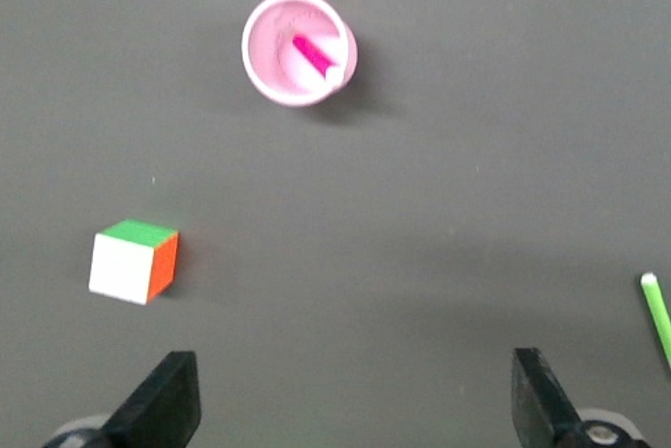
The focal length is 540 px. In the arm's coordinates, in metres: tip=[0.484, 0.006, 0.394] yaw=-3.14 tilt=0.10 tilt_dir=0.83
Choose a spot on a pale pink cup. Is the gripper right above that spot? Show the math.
Pale pink cup: at (280, 71)
Going straight down, the gripper lands at: (407, 179)
Error right in the image ≈ -0.117 m
Error up in the image ≈ 0.111 m
Image right, in the arm's axes = (cos(yaw), sin(yaw)) = (cos(-3.14), sin(-3.14)) = (-1.000, -0.002)
Image up, in the arm's axes = (-sin(yaw), cos(yaw)) = (0.002, -1.000)
Move = error right * image right + error up * image up = -0.117 * (-1.000, -0.002) + 0.111 * (0.002, -1.000) = (0.117, -0.111) m
Target = tip + move = (0.484, 0.006) + (0.117, -0.111) = (0.601, -0.105) m
Distance to move = sqrt(0.117^2 + (-0.111)^2) = 0.161 m
Lined up (within 0.02 m)? 0.161 >= 0.02, so no
